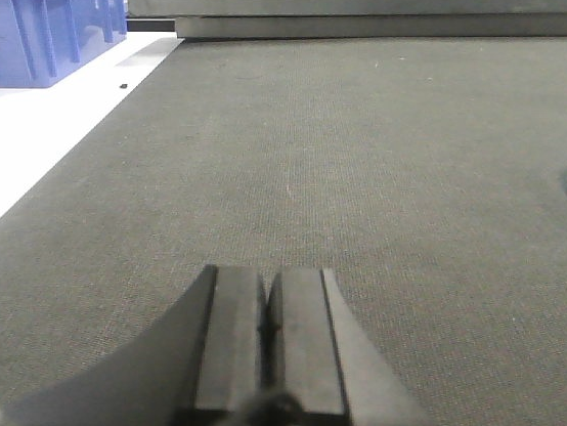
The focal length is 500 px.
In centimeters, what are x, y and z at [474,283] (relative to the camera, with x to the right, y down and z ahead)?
(11.9, 4.3, 32.5)

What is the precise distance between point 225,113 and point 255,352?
576 millimetres

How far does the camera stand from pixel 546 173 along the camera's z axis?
0.463 meters

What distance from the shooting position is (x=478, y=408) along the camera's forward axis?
0.804ft

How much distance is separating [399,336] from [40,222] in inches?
11.35

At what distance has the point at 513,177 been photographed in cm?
45.6

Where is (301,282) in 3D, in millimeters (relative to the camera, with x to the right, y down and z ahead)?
(4, 14, 106)

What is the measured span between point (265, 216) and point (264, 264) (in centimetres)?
6.7

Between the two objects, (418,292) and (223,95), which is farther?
(223,95)

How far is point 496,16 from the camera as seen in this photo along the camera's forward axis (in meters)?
1.059

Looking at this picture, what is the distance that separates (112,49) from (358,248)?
0.871 meters

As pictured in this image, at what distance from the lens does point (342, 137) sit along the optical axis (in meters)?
0.548

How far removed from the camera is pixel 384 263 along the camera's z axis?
34.7 cm

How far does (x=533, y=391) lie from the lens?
26.2 cm

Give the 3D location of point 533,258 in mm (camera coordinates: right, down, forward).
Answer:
(166, 30, 348)

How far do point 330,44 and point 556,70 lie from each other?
42.2 cm

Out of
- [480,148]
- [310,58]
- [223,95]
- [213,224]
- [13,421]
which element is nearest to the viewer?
[13,421]

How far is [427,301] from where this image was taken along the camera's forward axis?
1.028ft

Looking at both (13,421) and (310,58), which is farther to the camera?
(310,58)

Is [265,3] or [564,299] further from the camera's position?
[265,3]

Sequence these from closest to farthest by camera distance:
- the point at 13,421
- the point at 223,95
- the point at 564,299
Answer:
the point at 13,421
the point at 564,299
the point at 223,95

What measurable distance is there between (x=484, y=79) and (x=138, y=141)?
0.497m

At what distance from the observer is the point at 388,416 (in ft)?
0.232
